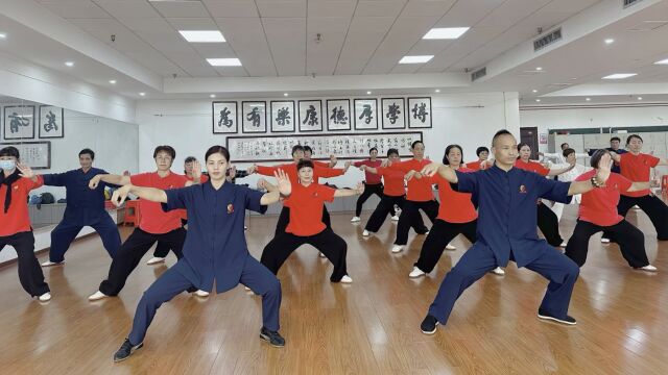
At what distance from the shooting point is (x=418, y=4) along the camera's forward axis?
4992mm

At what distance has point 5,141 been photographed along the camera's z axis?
5.24 metres

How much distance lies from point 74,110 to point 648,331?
8.11m

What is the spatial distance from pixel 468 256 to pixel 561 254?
59 centimetres

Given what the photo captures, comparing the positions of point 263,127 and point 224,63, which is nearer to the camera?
point 224,63

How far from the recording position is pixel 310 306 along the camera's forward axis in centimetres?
318

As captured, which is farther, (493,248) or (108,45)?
(108,45)

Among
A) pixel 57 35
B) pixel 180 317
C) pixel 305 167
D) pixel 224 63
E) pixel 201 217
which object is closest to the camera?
pixel 201 217

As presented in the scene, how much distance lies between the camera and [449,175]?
2.50 meters

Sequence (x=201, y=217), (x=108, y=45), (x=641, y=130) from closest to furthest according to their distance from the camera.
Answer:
(x=201, y=217), (x=108, y=45), (x=641, y=130)

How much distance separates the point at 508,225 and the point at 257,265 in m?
1.65

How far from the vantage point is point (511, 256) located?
2.61 meters

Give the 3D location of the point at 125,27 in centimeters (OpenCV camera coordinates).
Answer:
(-283, -218, 543)

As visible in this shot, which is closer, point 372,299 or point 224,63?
point 372,299

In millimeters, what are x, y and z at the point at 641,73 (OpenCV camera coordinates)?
(7087, -2635, 9195)

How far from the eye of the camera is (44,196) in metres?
6.05

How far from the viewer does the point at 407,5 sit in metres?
5.02

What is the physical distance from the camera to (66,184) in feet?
14.1

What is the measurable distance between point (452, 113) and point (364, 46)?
408 cm

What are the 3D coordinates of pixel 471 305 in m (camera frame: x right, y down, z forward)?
(1.06, 0.92, 3.09)

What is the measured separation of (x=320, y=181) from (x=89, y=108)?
5.06 m

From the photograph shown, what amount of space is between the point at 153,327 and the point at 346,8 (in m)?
4.18

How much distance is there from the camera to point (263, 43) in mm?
6312
